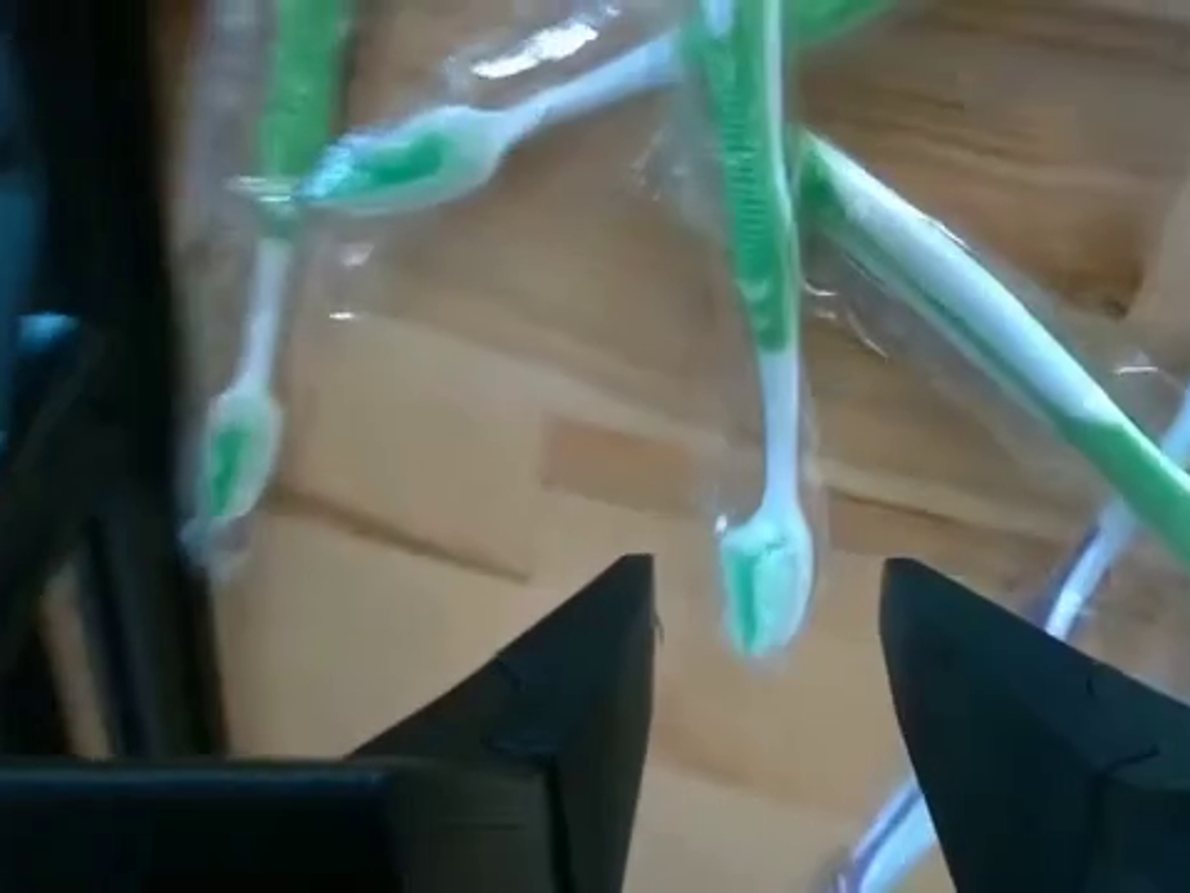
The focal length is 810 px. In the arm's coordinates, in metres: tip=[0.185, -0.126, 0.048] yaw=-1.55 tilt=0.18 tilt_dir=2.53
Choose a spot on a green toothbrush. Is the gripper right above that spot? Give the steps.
Green toothbrush: pixel (769, 298)
Going straight down, the gripper lands at: (773, 435)
Offset right in the image ≈ -0.001 m
Offset up in the image ≈ 0.028 m
Image right, in the arm's axes = (cos(yaw), sin(yaw)) = (cos(-1.55), sin(-1.55)) = (0.021, -1.000)
Image up, in the arm's axes = (-sin(yaw), cos(yaw)) = (1.000, 0.021)
Move = offset right · image right + offset up · image up = -0.001 · (0.021, -1.000) + 0.028 · (1.000, 0.021) = (0.028, 0.002) m
Goal = tip + move = (0.185, -0.126) + (0.028, 0.002) = (0.213, -0.124) m
Length of the move = √(0.028² + 0.002²) = 0.028 m
Lined up (within 0.02 m)? 0.028 ≥ 0.02, so no
